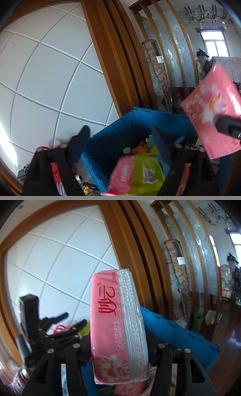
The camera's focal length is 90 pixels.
- How far away from the viewer does the pink tissue pack near (114, 323) sit?
- about 87 mm
- If you measured from the camera, would the spot at (67, 309) or the blue plastic crate near (180, 333) be closer?
- the blue plastic crate near (180, 333)
- Is the spot at (68, 333) less than 300 mm out from the lens? Reply YES or NO.
- YES
- Does the spot at (142, 292) fall at a range of less than 410 mm from the camera? Reply YES or NO.
- NO
